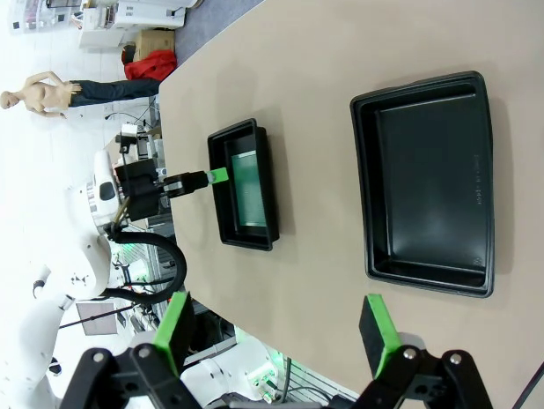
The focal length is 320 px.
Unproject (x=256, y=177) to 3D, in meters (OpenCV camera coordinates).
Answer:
(-0.024, -0.042, 0.494)

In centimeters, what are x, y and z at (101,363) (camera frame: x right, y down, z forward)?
(-5.5, 5.1, 8.2)

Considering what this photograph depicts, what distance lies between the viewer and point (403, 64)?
276mm

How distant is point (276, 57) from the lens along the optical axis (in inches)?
16.40

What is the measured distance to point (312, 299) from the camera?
44.5 cm

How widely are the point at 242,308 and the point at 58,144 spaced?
2.92 metres

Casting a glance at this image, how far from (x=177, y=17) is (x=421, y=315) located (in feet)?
9.31

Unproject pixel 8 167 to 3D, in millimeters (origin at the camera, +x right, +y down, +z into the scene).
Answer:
(-2488, -375, 2201)

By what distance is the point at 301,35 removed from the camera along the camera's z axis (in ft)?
1.23

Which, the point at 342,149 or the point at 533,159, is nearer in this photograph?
the point at 533,159

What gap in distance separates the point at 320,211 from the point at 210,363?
59.2cm

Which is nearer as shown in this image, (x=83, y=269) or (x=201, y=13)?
(x=83, y=269)

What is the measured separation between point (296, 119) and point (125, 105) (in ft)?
10.47

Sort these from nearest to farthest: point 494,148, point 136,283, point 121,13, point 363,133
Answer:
point 494,148
point 363,133
point 136,283
point 121,13

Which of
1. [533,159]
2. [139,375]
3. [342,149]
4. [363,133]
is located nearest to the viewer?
[139,375]

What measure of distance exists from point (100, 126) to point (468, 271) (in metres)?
3.36

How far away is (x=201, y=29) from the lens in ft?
7.19

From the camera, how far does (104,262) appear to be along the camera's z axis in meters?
0.44

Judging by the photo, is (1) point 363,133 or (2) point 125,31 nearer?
(1) point 363,133

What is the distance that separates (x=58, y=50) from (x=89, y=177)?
1.43m

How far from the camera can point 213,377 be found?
0.73 m

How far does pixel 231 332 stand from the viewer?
7.876 feet

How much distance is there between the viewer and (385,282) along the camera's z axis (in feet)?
1.01
